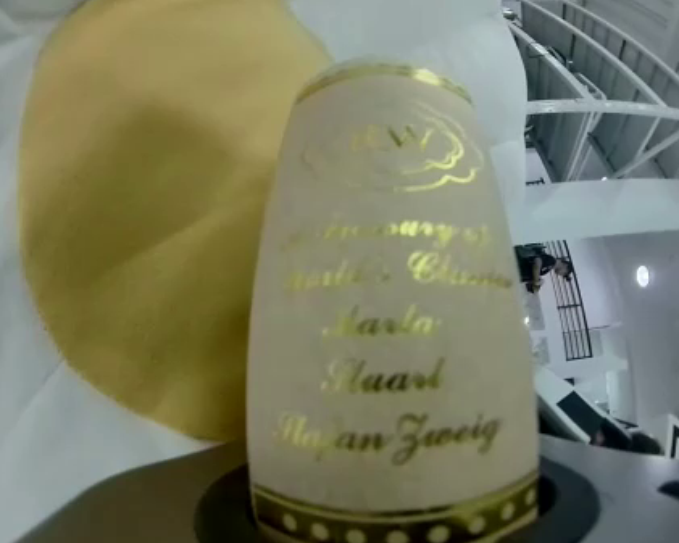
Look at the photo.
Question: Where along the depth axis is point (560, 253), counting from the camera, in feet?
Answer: 17.6

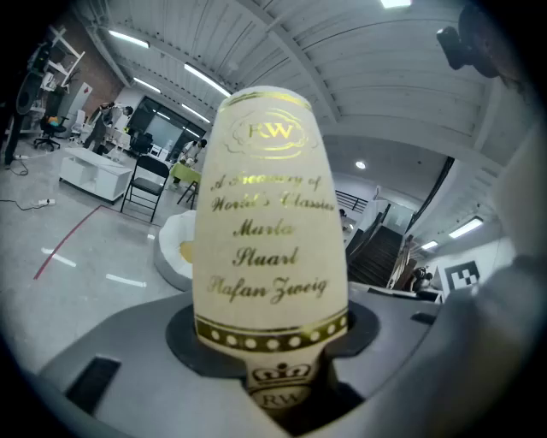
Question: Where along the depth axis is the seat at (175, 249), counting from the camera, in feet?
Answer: 3.2

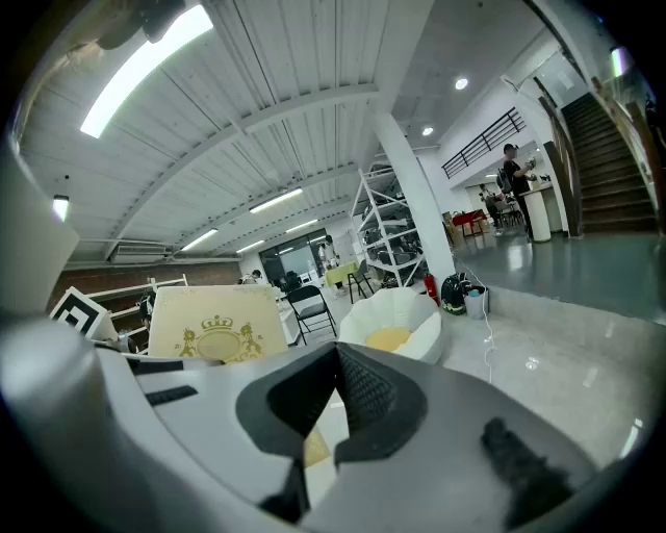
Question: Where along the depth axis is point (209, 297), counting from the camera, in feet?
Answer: 0.5

